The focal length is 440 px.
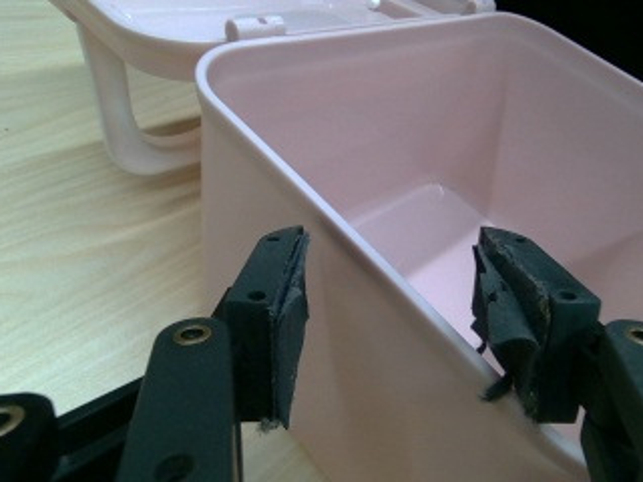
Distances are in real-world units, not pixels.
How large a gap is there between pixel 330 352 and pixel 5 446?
0.08 m

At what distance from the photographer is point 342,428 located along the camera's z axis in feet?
0.46

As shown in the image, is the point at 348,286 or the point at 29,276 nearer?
the point at 348,286

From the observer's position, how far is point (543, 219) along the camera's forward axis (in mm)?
278

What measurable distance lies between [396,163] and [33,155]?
21.3 cm

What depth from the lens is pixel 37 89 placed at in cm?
30.0

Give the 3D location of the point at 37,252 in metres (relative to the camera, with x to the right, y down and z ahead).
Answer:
(-0.138, 0.005, 0.221)

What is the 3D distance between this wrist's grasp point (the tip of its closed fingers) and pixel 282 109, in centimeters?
10.8

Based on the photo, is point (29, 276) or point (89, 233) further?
point (89, 233)

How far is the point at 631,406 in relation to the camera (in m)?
0.05

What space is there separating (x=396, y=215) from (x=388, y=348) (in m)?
0.20

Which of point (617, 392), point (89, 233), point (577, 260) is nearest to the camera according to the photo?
point (617, 392)

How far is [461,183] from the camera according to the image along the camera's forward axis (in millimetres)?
309

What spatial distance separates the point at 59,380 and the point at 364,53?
193 mm

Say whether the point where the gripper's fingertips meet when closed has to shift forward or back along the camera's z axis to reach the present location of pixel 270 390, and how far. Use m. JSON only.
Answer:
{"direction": "back", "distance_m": 0.037}

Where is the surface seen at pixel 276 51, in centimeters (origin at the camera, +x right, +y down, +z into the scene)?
(-1.7, -7.4, 17.1)

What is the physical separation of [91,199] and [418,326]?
0.732 feet

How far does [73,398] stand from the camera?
7.11 inches

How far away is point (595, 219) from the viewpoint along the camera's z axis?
0.25 metres

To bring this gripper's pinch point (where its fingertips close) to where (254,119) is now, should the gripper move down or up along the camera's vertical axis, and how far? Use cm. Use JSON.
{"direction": "up", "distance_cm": 5.7}

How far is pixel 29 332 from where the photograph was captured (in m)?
0.20

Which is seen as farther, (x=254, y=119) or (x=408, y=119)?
(x=408, y=119)

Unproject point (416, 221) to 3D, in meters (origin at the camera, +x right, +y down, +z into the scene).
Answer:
(0.064, -0.013, 0.286)

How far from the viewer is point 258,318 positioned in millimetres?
72

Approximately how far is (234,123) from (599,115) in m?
0.22

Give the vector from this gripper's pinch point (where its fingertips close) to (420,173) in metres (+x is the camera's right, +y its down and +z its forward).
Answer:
(0.050, -0.053, 0.186)

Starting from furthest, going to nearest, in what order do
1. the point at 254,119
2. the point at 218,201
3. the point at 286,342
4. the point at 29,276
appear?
1. the point at 29,276
2. the point at 254,119
3. the point at 218,201
4. the point at 286,342
